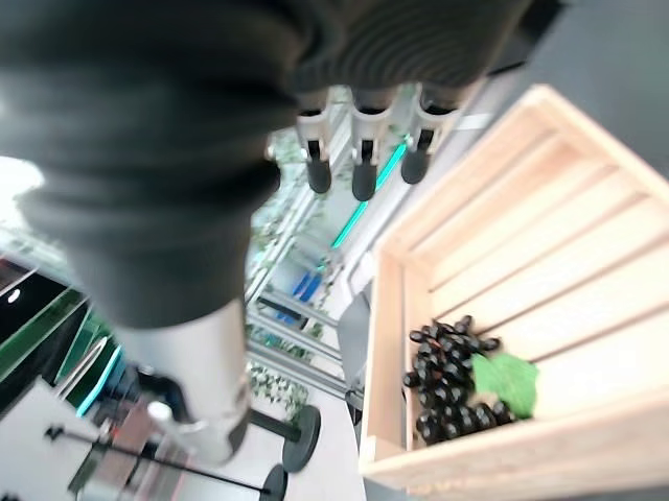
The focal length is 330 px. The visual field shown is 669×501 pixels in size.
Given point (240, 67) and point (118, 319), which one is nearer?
point (240, 67)

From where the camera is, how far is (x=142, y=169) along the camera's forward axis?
51 millimetres

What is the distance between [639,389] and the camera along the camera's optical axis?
0.240 metres

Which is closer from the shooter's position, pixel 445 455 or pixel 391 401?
pixel 445 455

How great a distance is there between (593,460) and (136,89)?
0.972ft

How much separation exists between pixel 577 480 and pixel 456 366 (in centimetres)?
12.7

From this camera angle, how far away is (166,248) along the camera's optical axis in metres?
0.064

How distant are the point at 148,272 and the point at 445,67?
78mm

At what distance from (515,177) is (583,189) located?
69 millimetres

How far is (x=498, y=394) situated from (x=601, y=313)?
0.113m

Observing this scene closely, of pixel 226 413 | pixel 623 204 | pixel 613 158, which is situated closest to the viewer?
pixel 226 413

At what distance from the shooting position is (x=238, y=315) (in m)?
0.092

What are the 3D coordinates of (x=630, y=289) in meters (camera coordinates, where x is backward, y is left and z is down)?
(-0.277, -0.261, 0.020)

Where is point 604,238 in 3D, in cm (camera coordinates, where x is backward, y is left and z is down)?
(-31.1, -26.7, -2.6)

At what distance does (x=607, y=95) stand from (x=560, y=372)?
357 mm

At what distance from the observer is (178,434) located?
0.120 meters

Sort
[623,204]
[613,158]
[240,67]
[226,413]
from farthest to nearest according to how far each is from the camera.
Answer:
1. [623,204]
2. [613,158]
3. [226,413]
4. [240,67]

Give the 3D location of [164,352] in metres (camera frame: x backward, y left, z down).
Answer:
(-0.088, 0.041, 0.023)

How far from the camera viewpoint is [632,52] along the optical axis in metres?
0.411

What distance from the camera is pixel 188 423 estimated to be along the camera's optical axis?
11.4 centimetres

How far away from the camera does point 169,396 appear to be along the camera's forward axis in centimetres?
10.2

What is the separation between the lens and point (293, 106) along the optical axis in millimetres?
60

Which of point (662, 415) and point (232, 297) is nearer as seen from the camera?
point (232, 297)
